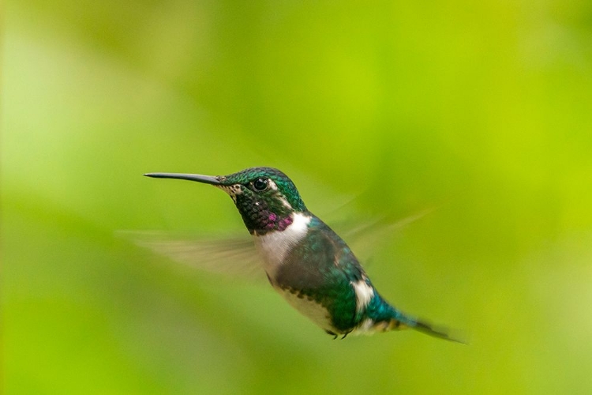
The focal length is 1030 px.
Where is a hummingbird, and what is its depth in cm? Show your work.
Location: (307, 257)
Edge pixels: (144, 174), (458, 340)
Span in the image = sqrt((458 - 144)^2 + (340 - 174)^2) = 355 px
Actual span ≈ 7.5 cm
Depth = focal length * actual span / span in the image = 1030 * 7.5 / 355 = 21.8 cm
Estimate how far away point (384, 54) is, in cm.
32.0
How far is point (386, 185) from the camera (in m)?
0.310
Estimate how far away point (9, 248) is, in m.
0.286
